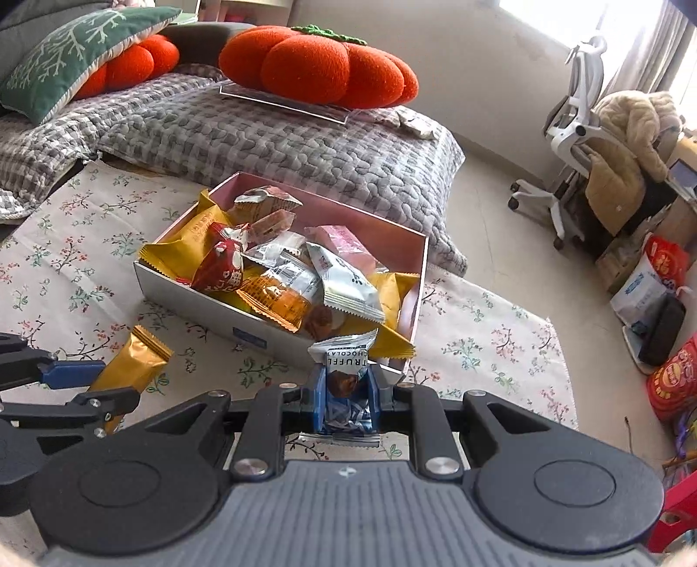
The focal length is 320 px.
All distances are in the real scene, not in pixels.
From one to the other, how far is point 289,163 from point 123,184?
246 millimetres

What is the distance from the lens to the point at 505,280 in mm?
1057

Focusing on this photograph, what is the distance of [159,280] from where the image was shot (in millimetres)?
242

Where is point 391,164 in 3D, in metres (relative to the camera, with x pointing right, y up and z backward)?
(0.065, 0.186, -0.427)

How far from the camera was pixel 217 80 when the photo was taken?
621mm

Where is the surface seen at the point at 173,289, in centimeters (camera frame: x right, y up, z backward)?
(-14.4, 0.6, -24.4)

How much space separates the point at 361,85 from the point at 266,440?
502 millimetres

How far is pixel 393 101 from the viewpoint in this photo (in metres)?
0.486

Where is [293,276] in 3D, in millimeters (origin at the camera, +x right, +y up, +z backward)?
(-38, 15, -236)

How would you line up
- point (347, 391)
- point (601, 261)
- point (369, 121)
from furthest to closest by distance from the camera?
point (601, 261), point (369, 121), point (347, 391)

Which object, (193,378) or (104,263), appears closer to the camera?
(193,378)

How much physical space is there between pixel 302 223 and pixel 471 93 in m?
1.969

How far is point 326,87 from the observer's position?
1.321 feet

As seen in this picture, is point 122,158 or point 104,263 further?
point 122,158

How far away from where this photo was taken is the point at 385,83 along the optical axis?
0.427 meters

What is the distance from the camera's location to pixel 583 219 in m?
1.436

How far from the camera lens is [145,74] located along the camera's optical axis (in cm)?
47.3

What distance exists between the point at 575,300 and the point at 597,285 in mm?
359

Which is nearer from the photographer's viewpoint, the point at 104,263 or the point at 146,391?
the point at 146,391

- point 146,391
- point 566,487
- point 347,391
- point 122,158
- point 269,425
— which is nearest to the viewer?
point 566,487

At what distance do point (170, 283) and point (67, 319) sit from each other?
0.129 metres

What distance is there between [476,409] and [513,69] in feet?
7.451

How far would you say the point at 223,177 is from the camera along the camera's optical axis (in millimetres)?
398
